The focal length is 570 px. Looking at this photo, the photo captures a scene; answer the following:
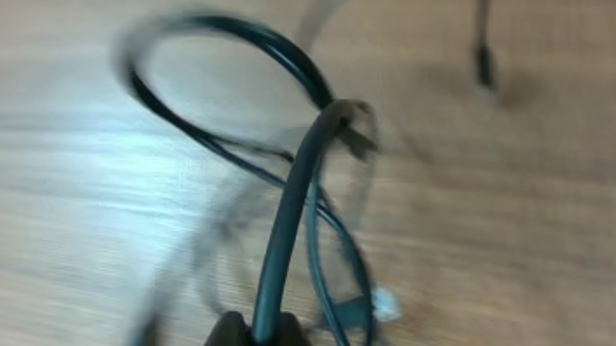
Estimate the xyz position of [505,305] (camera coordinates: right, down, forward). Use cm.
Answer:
(9.2, 6.2, 27.8)

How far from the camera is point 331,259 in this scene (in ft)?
0.991

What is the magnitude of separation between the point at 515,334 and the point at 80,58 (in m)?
0.309

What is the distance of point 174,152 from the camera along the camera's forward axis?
0.338 metres

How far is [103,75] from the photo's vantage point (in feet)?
1.190

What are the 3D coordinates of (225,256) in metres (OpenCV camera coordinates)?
(-0.047, 0.047, 0.318)

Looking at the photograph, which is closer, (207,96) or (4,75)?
(207,96)

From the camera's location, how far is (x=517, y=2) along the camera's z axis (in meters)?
0.300

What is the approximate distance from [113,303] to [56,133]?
0.122 meters

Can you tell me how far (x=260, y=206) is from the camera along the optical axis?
318 mm

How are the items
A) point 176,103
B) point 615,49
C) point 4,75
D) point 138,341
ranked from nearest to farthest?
1. point 615,49
2. point 138,341
3. point 176,103
4. point 4,75

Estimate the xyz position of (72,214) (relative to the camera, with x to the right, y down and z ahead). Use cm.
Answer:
(-15.0, 2.7, 35.0)

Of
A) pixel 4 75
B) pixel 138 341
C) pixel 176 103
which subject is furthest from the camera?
pixel 4 75

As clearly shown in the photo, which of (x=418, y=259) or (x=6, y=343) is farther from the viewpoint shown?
(x=6, y=343)

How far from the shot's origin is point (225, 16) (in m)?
0.345

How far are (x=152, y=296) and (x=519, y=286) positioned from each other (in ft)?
0.642

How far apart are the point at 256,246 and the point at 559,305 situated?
0.150 metres

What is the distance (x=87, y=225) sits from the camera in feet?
1.133

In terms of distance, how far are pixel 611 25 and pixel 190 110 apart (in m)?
0.231

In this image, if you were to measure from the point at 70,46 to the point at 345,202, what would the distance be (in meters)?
0.223

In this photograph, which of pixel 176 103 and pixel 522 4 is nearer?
pixel 522 4

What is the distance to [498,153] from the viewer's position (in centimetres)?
29.0

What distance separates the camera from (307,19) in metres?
0.331
